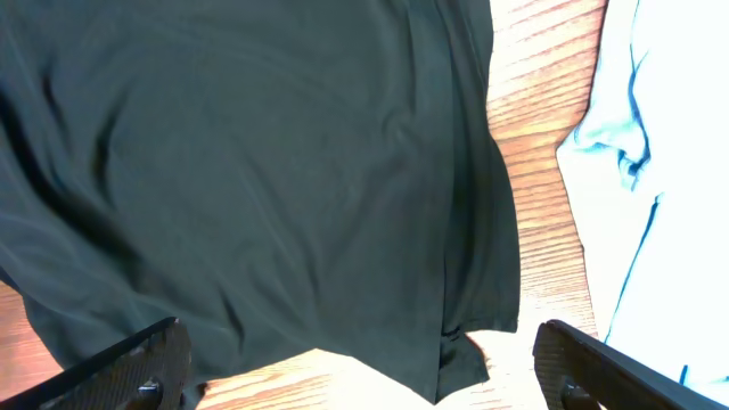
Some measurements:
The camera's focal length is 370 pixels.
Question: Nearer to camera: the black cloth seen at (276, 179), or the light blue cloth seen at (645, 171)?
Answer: the light blue cloth

